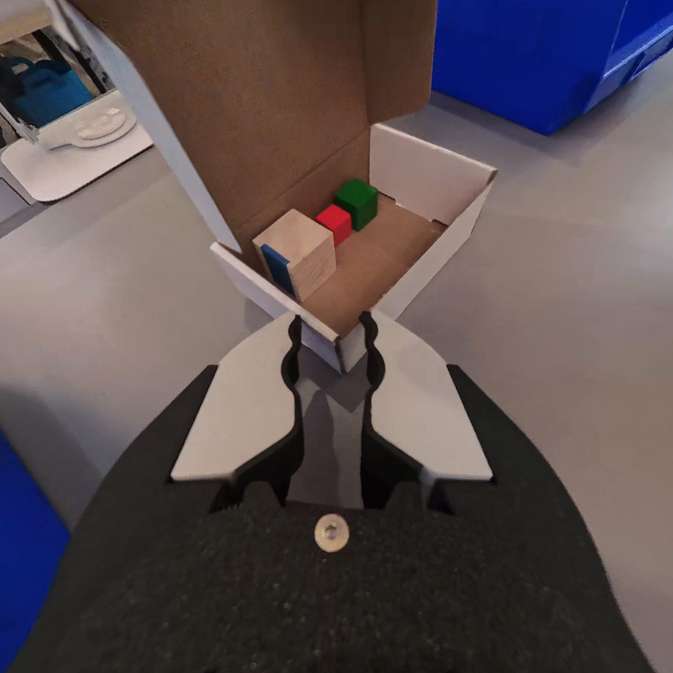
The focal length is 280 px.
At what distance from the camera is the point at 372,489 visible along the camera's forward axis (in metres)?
0.154

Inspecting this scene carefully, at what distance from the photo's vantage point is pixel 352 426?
170 mm

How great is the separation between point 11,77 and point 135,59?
5.887ft

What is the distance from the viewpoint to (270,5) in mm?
133

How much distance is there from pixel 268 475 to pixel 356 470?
4.10 inches

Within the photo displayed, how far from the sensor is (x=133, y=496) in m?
0.058

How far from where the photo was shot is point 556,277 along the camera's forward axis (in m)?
0.202

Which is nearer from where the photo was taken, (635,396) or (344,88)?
(635,396)

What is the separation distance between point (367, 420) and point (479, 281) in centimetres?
17.5

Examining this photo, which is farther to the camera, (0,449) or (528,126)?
(528,126)

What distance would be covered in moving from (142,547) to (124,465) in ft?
0.067

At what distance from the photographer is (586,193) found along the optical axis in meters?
0.233

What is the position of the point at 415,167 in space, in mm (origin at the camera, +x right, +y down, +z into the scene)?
(59, -127, 212)

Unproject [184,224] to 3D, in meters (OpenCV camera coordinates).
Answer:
(-0.144, -0.106, 0.266)

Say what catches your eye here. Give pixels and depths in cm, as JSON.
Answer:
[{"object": "green cube", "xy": [358, 202], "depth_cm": 21.8}, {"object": "blue bin", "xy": [546, 54], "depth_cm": 22.8}, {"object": "open white mailer box", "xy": [429, 171], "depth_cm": 20.7}, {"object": "small red cube", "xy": [335, 221], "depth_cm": 21.6}]

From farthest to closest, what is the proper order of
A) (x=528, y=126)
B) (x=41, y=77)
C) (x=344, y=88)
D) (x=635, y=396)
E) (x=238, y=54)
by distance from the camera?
(x=41, y=77) → (x=528, y=126) → (x=344, y=88) → (x=635, y=396) → (x=238, y=54)

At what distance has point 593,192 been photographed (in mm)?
233

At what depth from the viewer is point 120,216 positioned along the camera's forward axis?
0.921 feet
